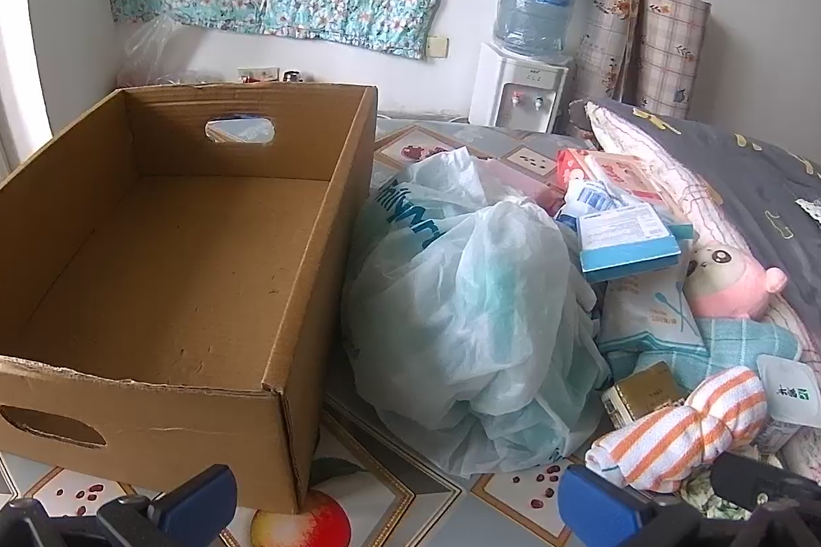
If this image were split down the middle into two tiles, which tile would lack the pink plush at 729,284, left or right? left
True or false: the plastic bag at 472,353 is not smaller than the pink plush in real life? true
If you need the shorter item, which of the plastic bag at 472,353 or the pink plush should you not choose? the plastic bag
